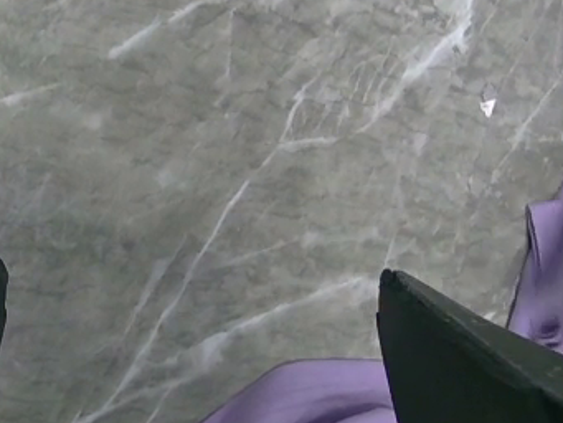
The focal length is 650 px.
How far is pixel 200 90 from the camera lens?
0.265 meters

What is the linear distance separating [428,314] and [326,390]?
0.203m

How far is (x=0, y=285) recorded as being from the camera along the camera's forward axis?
143 mm

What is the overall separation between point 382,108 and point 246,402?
0.149 meters

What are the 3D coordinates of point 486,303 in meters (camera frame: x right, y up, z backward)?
(0.108, -0.049, -0.356)

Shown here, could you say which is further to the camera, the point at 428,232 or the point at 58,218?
the point at 428,232

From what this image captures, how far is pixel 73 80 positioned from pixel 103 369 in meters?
0.116

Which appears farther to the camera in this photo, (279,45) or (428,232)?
(428,232)

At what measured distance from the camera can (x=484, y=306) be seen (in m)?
0.356

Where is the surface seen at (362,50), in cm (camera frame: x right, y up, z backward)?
(3.7, 7.4, -30.1)

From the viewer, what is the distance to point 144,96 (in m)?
0.254

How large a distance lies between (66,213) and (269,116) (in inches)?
3.79

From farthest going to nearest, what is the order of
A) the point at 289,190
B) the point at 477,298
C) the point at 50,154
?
the point at 477,298, the point at 289,190, the point at 50,154

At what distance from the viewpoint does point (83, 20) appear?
23.9 cm

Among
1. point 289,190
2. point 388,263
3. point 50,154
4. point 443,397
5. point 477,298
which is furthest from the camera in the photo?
point 477,298

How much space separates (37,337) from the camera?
24.4 cm

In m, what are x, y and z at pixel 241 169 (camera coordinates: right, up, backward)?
(-0.017, 0.018, -0.278)

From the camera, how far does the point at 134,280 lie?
26.1 centimetres

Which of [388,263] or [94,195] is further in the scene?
[388,263]

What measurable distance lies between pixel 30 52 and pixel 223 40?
0.079m

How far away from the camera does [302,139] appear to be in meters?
0.291

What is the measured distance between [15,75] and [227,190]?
97 mm

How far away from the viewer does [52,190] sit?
240mm
